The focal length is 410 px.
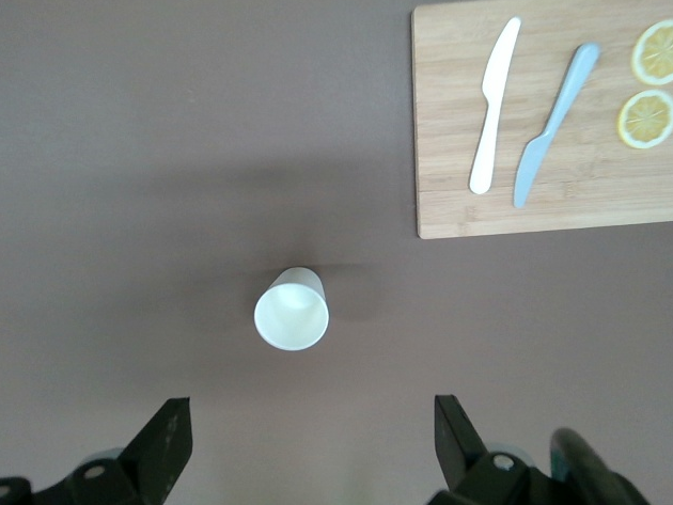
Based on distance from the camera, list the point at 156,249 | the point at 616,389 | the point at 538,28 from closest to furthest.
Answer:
the point at 538,28 → the point at 156,249 → the point at 616,389

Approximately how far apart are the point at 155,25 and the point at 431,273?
1.330 ft

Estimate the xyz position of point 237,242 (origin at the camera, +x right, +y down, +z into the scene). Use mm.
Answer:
(-117, -11, 491)

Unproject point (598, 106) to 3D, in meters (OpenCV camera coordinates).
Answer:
(0.280, -0.156, 0.434)

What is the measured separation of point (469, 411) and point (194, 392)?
368mm

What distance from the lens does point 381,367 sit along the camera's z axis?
536 millimetres

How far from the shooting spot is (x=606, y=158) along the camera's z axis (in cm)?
44.8

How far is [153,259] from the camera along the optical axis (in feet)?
1.633

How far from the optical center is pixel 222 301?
512 millimetres

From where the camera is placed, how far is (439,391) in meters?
0.544

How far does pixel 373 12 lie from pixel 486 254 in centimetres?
29.4

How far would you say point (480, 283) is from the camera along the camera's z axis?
1.643 ft

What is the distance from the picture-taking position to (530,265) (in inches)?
19.42

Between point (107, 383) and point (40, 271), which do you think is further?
point (107, 383)

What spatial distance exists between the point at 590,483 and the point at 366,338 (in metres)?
0.436

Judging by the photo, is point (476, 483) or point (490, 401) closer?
point (476, 483)

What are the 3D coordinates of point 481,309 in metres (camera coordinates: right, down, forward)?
(0.180, 0.070, 0.510)

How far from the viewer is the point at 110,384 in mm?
547

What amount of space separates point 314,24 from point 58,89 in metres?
0.284

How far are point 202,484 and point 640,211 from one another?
0.672 m

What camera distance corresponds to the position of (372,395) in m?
0.548

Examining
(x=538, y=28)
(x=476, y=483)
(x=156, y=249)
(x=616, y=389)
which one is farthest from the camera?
(x=616, y=389)
